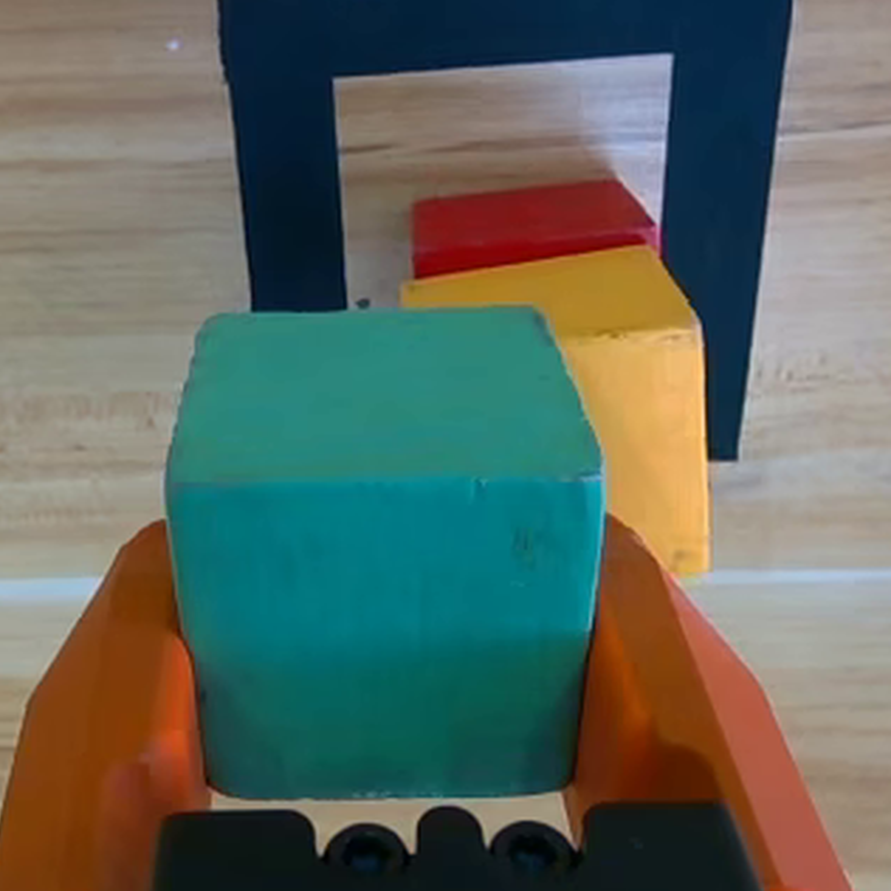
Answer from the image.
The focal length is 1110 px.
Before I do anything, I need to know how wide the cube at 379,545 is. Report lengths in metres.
Just about 0.041 m.
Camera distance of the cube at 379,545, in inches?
That's 4.2 in.
